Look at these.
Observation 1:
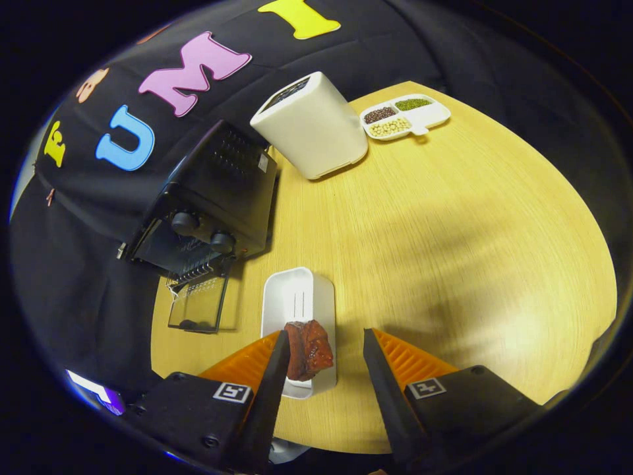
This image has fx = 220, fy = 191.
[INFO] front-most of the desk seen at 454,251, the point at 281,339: The point at 281,339
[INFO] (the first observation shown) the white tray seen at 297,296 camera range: 0.24 meters
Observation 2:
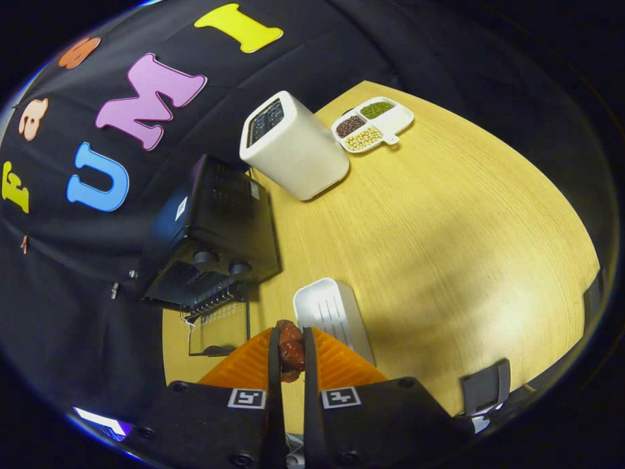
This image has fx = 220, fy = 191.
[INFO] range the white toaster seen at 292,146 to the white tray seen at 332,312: 0.26 meters
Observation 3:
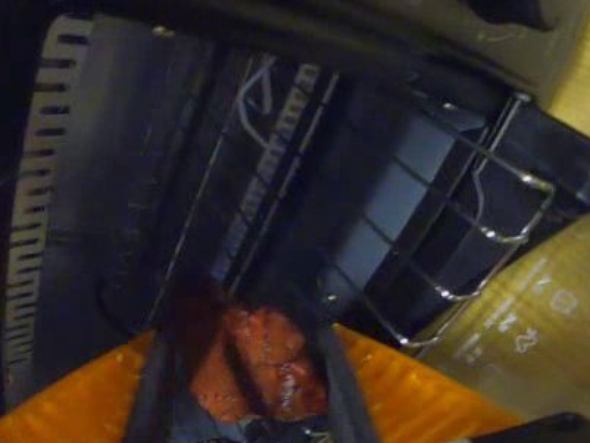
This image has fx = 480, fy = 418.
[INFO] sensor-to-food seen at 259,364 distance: 0.16 meters
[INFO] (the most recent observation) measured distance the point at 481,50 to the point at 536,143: 0.05 meters
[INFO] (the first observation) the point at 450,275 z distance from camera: 0.17 meters
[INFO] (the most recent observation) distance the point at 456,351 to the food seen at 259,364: 0.09 meters
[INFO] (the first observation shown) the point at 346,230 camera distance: 0.27 meters
